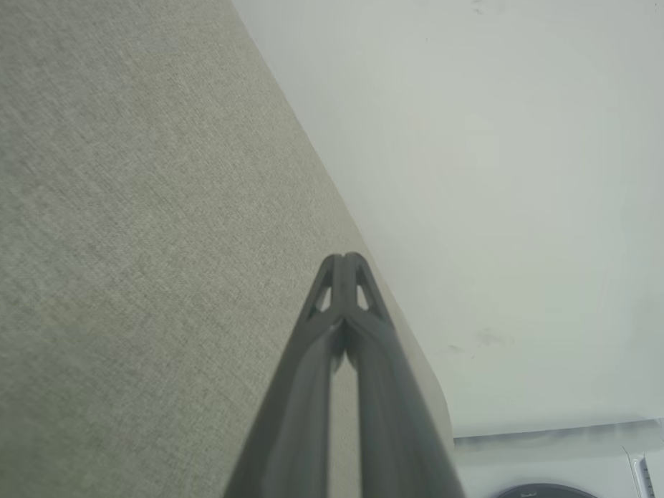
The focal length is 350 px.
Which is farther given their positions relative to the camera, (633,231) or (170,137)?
(633,231)

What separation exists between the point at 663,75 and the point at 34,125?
2.477 feet

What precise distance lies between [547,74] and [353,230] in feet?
1.319

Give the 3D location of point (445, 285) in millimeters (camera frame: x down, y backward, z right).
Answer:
(83, -805, 262)

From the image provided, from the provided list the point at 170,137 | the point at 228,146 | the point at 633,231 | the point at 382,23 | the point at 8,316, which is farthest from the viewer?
the point at 633,231

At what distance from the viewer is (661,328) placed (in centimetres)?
80.0

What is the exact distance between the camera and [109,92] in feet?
0.614

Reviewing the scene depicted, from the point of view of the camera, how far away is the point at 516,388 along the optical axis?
1.013 metres

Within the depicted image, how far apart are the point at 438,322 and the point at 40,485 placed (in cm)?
84.8

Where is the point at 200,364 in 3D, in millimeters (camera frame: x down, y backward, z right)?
(61, -194, -69)

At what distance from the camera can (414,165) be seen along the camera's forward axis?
0.636m

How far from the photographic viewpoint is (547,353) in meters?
0.905

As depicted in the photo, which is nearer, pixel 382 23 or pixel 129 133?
pixel 129 133

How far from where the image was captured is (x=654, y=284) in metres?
0.725

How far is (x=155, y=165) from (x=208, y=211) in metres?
0.039

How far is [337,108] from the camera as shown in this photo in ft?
1.957

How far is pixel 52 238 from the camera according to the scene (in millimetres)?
148
